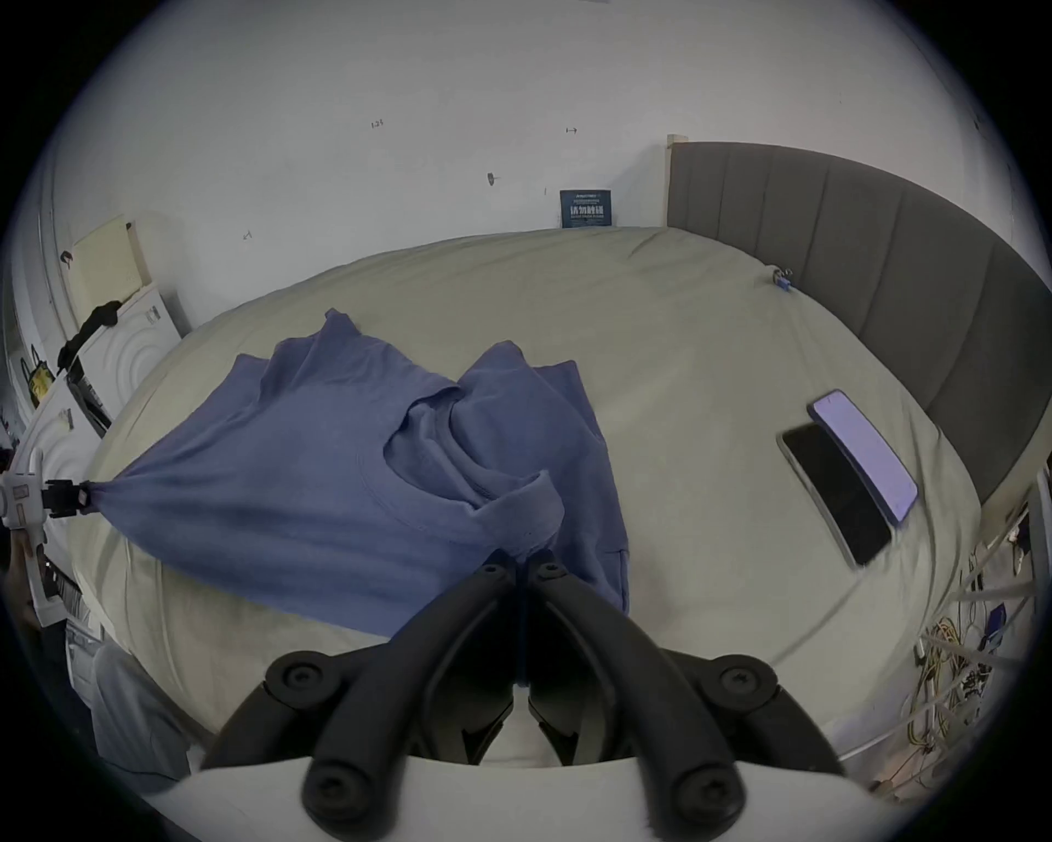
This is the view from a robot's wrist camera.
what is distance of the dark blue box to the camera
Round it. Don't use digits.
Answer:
Eighty-eight centimetres.
